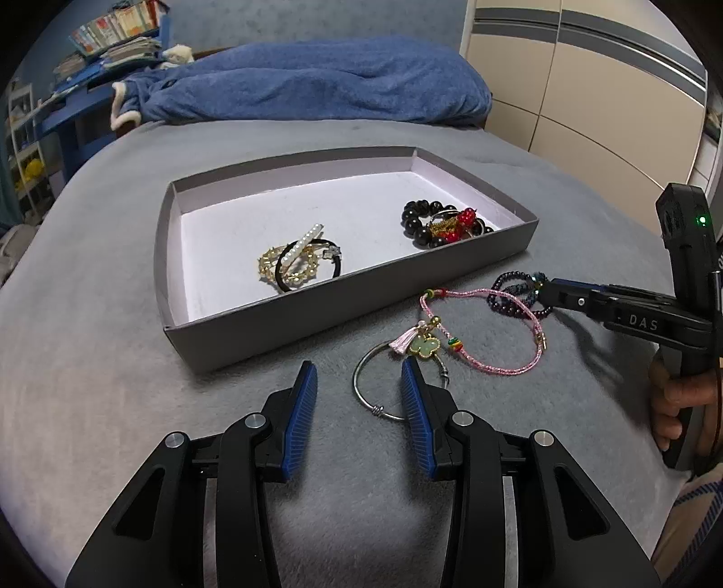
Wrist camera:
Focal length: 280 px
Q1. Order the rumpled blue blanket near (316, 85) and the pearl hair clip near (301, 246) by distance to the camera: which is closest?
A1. The pearl hair clip.

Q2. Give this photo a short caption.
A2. Sorting bracelets with hand-held grippers

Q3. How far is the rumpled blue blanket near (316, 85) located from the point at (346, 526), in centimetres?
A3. Around 99.9 centimetres.

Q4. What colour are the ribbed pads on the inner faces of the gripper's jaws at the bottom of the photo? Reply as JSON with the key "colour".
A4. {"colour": "blue"}

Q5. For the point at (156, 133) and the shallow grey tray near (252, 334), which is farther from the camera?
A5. The point at (156, 133).

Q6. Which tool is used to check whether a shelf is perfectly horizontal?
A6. A spirit level

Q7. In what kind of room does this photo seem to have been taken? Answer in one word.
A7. Bedroom

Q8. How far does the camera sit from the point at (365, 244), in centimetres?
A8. Around 20.4 centimetres.

